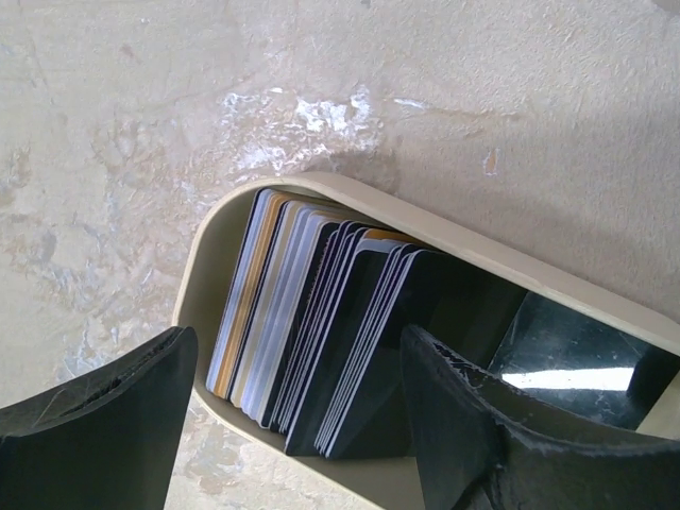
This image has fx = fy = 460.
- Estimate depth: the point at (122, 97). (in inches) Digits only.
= 8
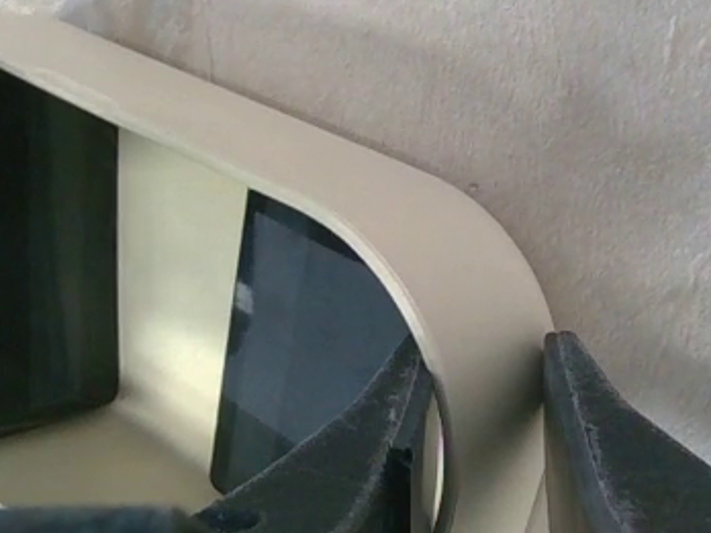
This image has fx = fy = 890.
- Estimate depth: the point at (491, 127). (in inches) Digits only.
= 6
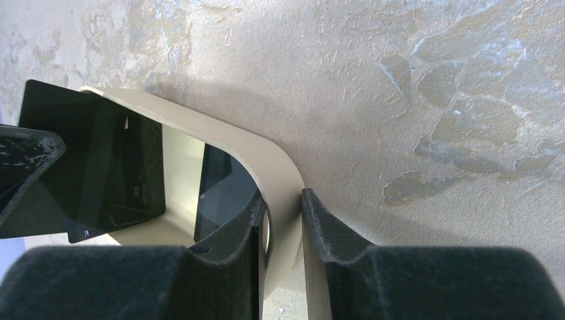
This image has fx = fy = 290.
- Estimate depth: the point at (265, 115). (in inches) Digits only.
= 7
